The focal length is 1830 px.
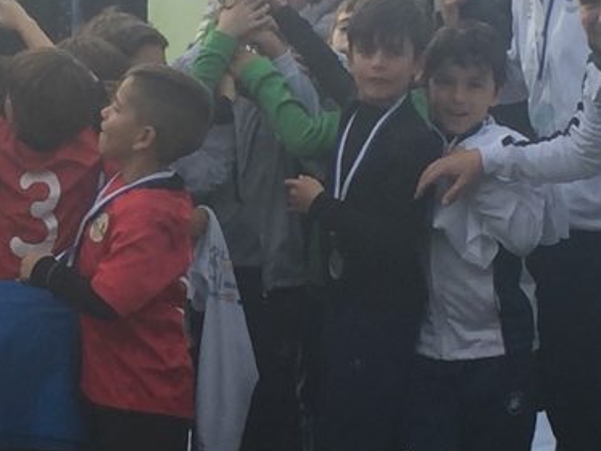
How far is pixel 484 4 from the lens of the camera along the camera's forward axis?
4755mm

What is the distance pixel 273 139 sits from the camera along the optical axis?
14.4 ft

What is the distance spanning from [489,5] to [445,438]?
48.3 inches

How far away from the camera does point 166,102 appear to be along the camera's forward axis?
3.75 meters

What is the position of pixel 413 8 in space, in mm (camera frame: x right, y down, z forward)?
(247, -477, 4047)

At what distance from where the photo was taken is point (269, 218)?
440 cm

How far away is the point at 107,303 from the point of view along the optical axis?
11.9 ft

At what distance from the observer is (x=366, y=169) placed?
4.03 m

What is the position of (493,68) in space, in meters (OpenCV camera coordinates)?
(0.43, -0.36, 4.18)

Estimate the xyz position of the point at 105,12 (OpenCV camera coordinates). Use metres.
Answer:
(-0.46, -0.51, 4.30)

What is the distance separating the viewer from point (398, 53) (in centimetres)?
403

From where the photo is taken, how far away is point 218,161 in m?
4.38

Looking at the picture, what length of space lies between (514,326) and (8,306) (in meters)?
1.25

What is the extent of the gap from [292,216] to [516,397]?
26.4 inches

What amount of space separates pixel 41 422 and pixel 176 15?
8.87ft

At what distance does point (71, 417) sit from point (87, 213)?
1.42ft

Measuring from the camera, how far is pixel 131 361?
375 cm

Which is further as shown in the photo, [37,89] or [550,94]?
[550,94]

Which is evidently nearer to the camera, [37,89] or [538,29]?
[37,89]

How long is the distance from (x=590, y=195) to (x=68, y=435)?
1.39 metres

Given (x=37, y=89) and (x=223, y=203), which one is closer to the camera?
(x=37, y=89)
